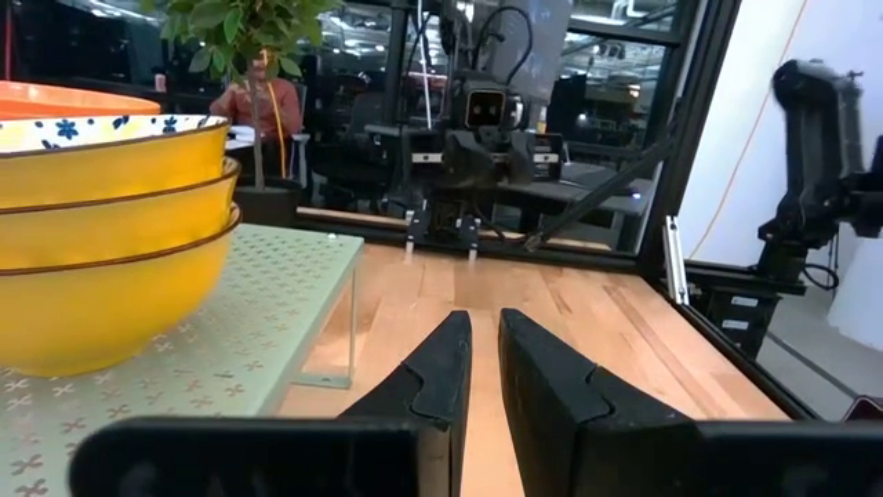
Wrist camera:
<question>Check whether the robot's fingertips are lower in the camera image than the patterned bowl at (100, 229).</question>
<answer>Yes.</answer>
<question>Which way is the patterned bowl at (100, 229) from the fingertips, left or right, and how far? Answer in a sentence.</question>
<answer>The side offset from the fingertips to the patterned bowl at (100, 229) works out to 0.112 m to the left.</answer>
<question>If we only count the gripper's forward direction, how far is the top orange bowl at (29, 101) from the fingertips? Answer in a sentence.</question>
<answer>Along the tool axis, the top orange bowl at (29, 101) sits beyond the tool tip by 0.150 m.</answer>
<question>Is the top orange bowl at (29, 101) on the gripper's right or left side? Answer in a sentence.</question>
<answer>Horizontally, the top orange bowl at (29, 101) is offset from the gripper to the left.</answer>
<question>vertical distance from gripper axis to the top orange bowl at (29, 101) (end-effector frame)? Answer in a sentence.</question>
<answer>In the wrist camera image, the vertical offset of the top orange bowl at (29, 101) from the gripper's pointing line is 0.051 m up.</answer>
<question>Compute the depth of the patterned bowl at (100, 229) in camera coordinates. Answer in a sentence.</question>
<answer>Looking through the camera, the patterned bowl at (100, 229) is about 0.130 m away.</answer>
